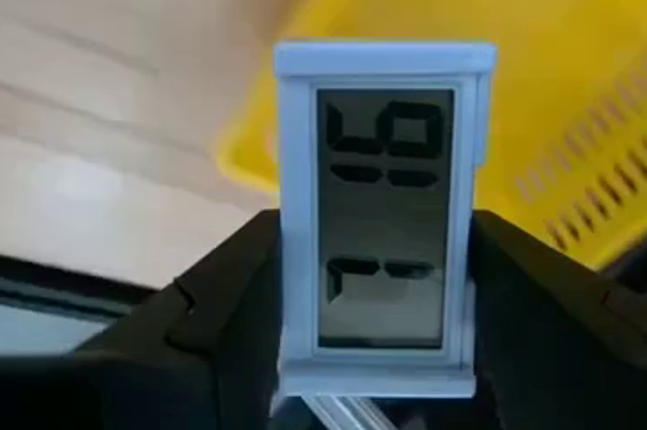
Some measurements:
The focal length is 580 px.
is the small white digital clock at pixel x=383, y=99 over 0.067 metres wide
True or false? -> False.
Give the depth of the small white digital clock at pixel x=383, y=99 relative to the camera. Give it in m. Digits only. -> 0.092
